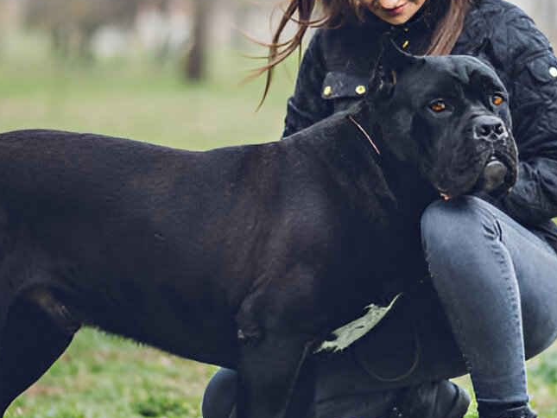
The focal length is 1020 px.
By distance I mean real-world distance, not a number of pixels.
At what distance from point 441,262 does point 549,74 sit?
86 cm

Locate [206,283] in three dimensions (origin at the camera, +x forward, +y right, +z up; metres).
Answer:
(3.34, -0.23, -0.24)

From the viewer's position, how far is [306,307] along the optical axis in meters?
3.17

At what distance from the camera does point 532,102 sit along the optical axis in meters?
3.59

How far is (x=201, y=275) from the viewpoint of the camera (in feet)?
11.0

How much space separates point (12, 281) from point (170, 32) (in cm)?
3450

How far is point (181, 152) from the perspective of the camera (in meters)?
3.51

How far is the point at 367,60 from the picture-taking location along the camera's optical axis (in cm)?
391

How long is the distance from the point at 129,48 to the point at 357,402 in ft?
124

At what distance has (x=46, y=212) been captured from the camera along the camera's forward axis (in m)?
3.37

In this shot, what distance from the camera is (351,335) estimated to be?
11.4 ft

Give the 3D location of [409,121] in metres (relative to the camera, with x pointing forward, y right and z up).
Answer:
(3.25, 0.42, 0.28)

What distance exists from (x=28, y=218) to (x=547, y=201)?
1.75 m

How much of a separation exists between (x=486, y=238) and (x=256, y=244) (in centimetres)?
74

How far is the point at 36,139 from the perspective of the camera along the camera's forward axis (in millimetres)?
3457

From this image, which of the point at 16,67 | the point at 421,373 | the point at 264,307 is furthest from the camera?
the point at 16,67

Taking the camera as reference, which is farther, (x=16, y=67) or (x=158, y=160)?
(x=16, y=67)

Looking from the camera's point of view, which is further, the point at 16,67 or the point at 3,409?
the point at 16,67

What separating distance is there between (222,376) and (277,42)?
4.29 ft

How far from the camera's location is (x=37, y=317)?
142 inches

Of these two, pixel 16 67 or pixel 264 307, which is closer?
pixel 264 307

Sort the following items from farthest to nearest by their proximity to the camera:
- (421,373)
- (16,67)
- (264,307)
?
(16,67) → (421,373) → (264,307)

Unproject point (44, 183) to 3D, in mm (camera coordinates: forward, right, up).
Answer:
(3369, -750, 83)
